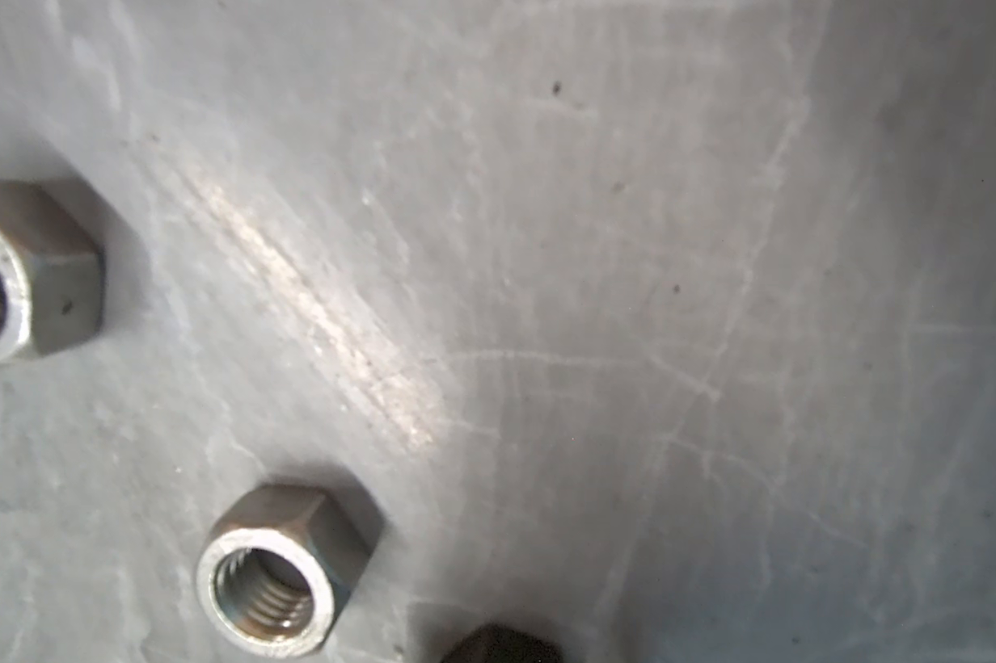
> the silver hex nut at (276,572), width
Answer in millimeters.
About 23 millimeters.
